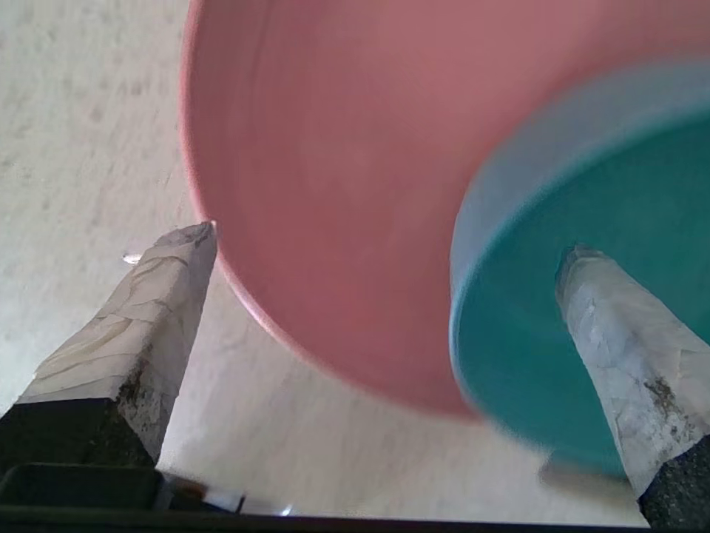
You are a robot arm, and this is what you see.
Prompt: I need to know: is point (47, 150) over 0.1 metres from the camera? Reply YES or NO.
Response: YES.

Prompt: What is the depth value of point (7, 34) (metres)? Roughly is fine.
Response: About 0.16 metres.

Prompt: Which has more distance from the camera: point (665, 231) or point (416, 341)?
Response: Point (416, 341).

